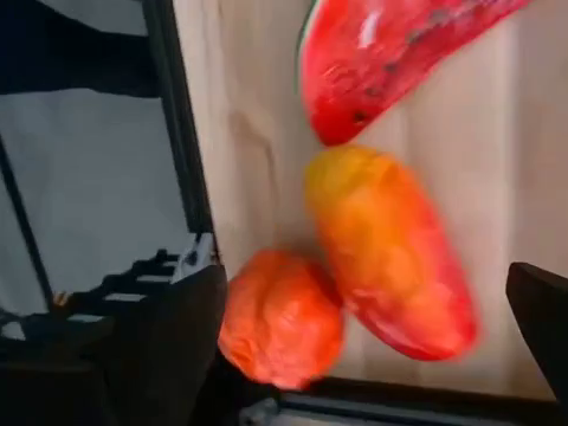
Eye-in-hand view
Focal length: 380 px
The left-right offset of the mango at (392, 251) with respect to the end effector is 0.5 inches to the right.
The approach-axis offset between the TCP and the watermelon slice at (395, 53) is 3.9 inches.
The camera sees the mango at (392, 251) at a depth of 6.6 inches.
Looking through the wrist camera, the vertical separation between the gripper's forward line and the watermelon slice at (395, 53) is 2.5 inches up.
I need to move sideways to line up with the watermelon slice at (395, 53), and the move is 0.7 inches to the right.
